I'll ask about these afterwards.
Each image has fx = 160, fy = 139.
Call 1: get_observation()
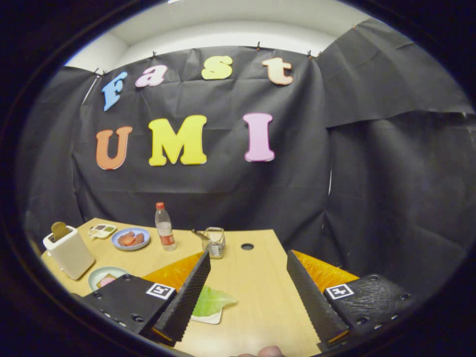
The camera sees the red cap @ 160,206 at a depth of 55.3 cm.
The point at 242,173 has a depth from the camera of 88.5 cm.
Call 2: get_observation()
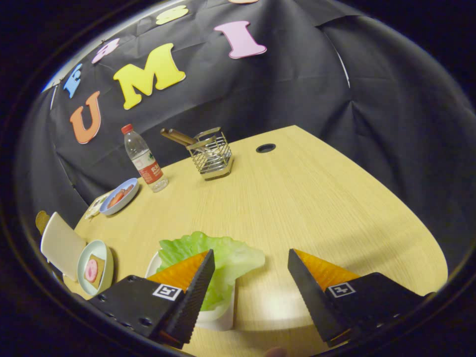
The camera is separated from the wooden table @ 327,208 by 18.7 cm.
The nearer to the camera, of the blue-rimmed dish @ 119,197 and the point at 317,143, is the point at 317,143.
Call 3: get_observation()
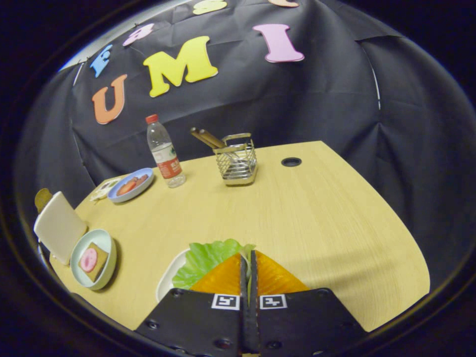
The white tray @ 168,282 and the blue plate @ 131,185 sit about 44.5 cm from each other.
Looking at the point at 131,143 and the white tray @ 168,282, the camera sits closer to the white tray @ 168,282.
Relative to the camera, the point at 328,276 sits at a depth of 12.8 cm.
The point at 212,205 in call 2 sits 28.7 cm from the camera.
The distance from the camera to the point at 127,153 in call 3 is 75.1 cm.
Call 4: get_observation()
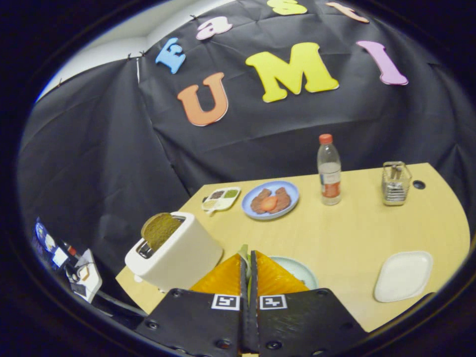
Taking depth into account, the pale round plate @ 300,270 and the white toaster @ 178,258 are 25.4 cm apart.
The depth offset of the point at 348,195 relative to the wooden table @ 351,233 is 13.1 cm.
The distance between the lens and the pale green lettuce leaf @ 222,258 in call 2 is 15.2 cm.
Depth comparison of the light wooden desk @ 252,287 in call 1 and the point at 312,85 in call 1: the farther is the point at 312,85 in call 1.
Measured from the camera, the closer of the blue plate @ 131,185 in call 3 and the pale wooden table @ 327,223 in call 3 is the pale wooden table.
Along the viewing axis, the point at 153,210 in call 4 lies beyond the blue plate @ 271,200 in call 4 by 42.9 cm.
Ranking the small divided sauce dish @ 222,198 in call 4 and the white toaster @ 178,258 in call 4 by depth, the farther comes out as the small divided sauce dish.
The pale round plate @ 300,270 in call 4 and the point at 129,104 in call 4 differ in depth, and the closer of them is the pale round plate @ 300,270 in call 4.
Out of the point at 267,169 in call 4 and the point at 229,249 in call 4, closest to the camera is the point at 229,249 in call 4.
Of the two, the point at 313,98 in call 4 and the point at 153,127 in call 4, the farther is the point at 153,127 in call 4.
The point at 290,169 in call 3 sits 38.2 cm from the camera.
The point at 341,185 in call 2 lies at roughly 21.2 cm from the camera.
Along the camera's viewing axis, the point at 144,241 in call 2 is 25.4 cm out.
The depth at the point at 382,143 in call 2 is 43.6 cm.
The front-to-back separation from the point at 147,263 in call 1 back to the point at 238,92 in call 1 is 40.1 cm.
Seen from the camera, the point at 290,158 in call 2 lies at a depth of 34.2 cm.
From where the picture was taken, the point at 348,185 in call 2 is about 20.6 cm away.
